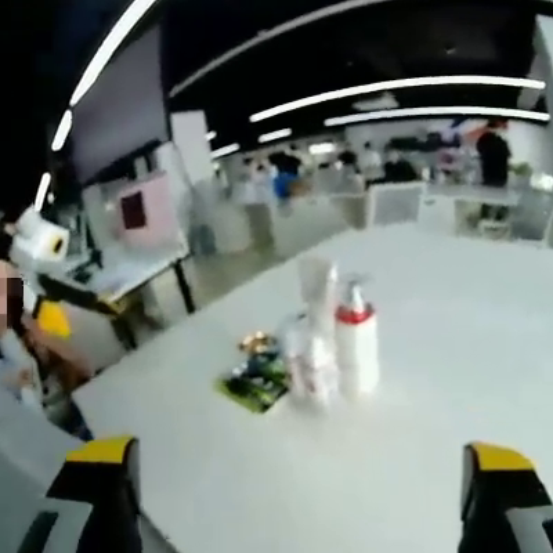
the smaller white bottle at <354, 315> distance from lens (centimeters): 32
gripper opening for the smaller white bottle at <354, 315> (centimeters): 5
